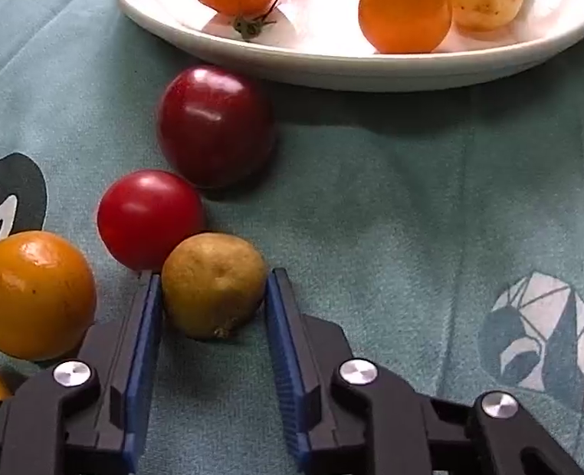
<question>Between the dark red plum at 216,127 and the surface at 288,334, what's the distance? A rough figure will do.</question>
<answer>My estimate is 0.07 m.</answer>
<question>the depth at the dark red plum at 216,127? A rough figure will do.</question>
<answer>Depth: 0.13 m.</answer>
<question>what is distance of the surface at 456,145 to the camera
A rough figure will do.</question>
<answer>Maybe 0.15 m.</answer>
<question>what is distance of the surface at 329,469 to the camera
A rough figure will do.</question>
<answer>About 0.07 m from the camera.</answer>
<question>Depth to the surface at 328,457, please. A rough figure will do.</question>
<answer>0.07 m, roughly.</answer>
<question>Please compare the surface at 220,413 and the surface at 272,175 and say which is nearer to the camera.</question>
<answer>The surface at 220,413 is in front.</answer>
